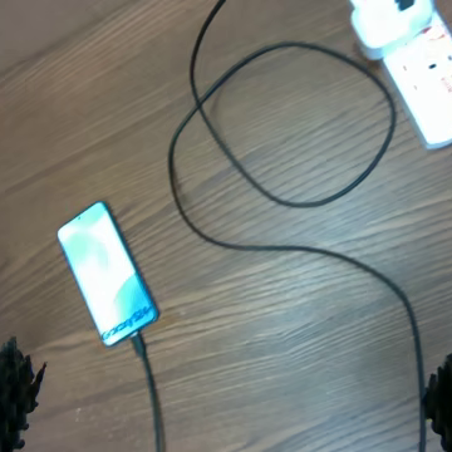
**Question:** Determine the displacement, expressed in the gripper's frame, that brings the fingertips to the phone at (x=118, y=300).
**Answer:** Left 14.2 centimetres; down 19.9 centimetres; forward 31.0 centimetres.

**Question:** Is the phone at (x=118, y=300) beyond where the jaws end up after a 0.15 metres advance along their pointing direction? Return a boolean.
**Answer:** True

